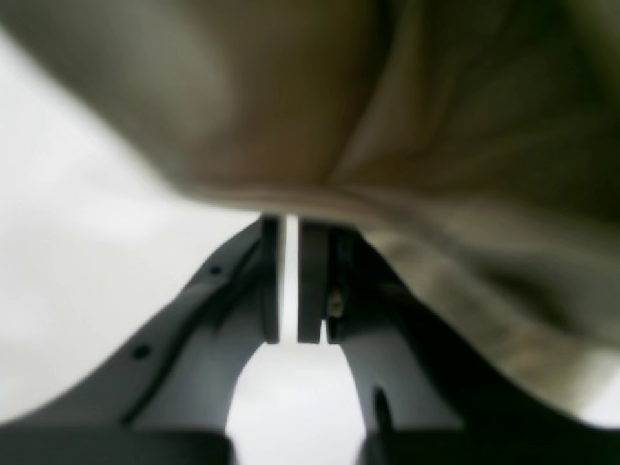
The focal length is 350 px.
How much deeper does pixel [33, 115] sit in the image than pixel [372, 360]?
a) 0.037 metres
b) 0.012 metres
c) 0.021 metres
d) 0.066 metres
d) 0.066 metres
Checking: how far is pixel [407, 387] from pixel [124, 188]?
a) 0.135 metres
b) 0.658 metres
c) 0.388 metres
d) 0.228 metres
a) 0.135 metres
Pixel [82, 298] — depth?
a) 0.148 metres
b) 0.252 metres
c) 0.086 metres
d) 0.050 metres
a) 0.148 metres
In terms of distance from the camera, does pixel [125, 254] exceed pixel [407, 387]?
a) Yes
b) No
a) Yes
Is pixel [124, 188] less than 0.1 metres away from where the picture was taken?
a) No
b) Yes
a) No
